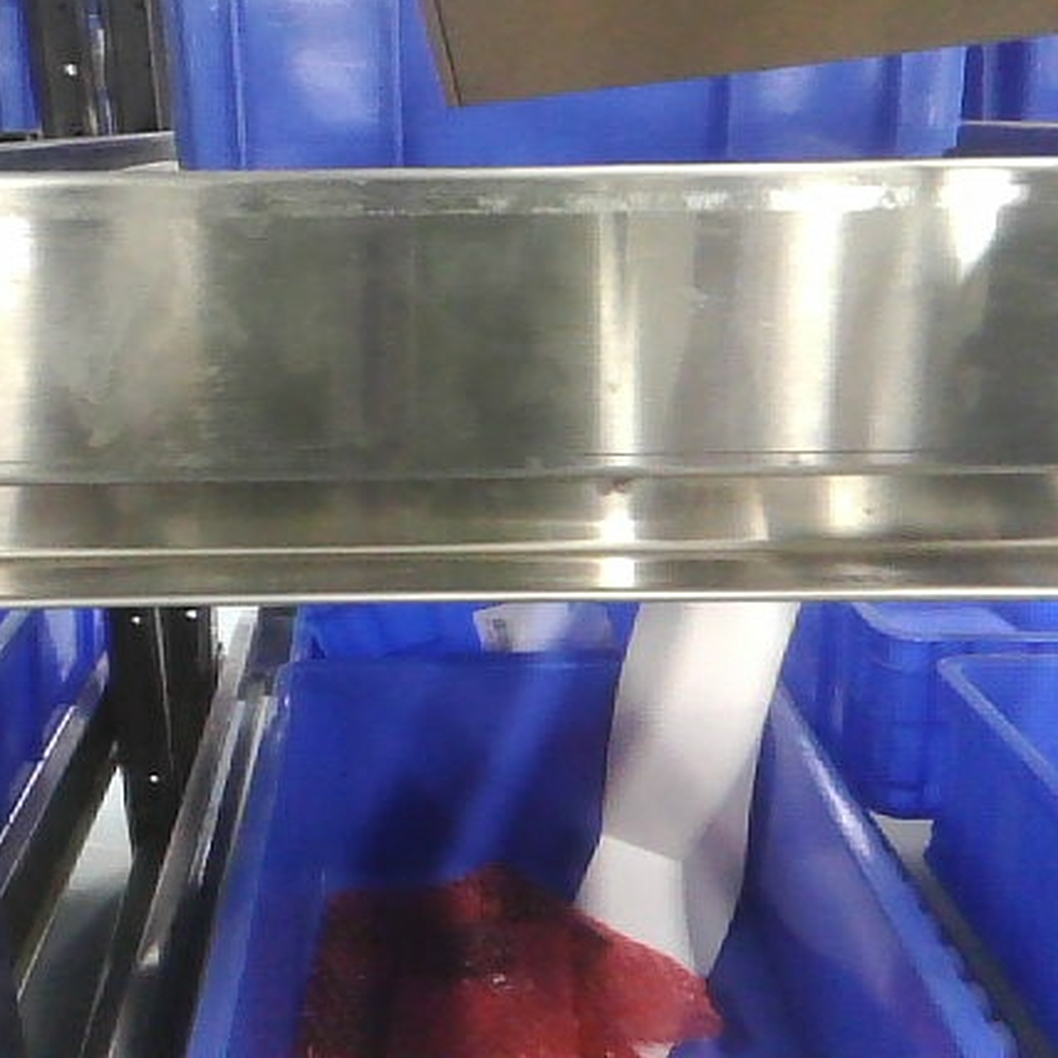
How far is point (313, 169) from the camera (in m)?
0.53
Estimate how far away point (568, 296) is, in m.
0.27
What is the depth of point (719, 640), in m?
0.85
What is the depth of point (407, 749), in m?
0.90
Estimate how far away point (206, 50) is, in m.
0.51
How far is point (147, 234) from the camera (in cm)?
26.2
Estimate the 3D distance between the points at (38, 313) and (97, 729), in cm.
96.0
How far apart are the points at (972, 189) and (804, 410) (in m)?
0.06
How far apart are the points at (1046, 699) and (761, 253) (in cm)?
78.6
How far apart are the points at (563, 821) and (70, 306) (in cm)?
73.7
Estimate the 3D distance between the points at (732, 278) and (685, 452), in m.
0.04
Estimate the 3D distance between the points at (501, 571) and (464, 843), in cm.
65.9
